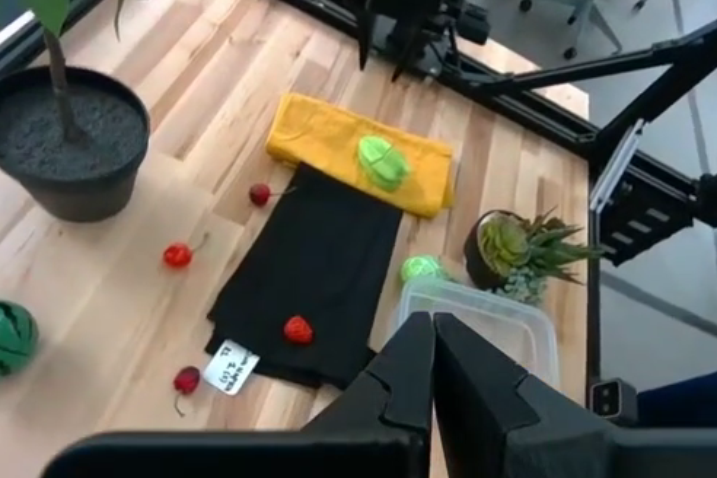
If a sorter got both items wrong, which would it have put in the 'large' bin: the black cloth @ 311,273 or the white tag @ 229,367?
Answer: the white tag
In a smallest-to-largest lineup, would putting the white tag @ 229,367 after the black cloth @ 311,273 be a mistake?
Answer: yes
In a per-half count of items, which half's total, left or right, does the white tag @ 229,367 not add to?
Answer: right
